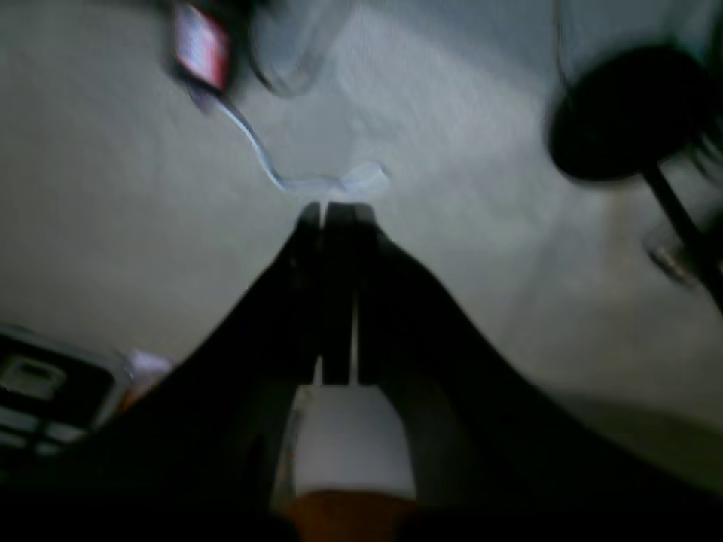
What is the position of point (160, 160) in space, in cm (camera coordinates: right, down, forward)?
(-17.4, -9.5, 34.9)

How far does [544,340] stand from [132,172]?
17.11 inches

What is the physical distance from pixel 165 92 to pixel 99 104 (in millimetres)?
61

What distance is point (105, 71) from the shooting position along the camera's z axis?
0.982 ft

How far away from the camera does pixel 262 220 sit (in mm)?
382

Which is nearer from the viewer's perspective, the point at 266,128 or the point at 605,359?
the point at 266,128

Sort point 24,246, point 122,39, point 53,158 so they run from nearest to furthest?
point 122,39
point 53,158
point 24,246

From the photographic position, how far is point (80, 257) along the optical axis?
0.451 m

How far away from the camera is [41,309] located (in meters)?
0.535

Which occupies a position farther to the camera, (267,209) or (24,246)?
(24,246)

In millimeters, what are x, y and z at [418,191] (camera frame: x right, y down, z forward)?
(45, -63, 332)

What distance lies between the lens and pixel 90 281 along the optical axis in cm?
48.0

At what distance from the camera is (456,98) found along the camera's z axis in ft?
0.915

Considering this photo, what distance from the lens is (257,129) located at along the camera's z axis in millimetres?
314

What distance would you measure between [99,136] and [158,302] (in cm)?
21.8

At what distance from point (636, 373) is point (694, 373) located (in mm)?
54

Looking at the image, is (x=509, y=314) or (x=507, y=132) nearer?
(x=507, y=132)

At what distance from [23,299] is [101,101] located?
0.364 metres

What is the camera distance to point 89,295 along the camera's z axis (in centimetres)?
50.0

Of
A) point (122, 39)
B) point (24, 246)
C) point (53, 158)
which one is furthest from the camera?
point (24, 246)

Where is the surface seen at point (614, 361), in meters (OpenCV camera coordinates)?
(0.269, 0.097, 0.450)

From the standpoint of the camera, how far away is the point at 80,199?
1.286 feet

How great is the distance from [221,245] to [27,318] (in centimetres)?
37.0
